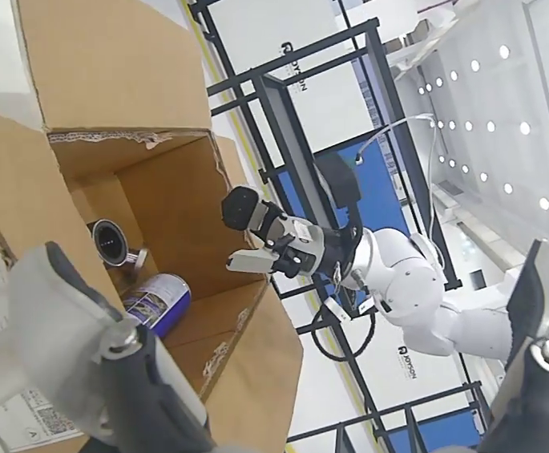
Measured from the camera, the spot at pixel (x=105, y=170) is 0.5 m away.
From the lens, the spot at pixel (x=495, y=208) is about 6.1 m away.
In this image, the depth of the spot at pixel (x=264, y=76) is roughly 1.1 m.
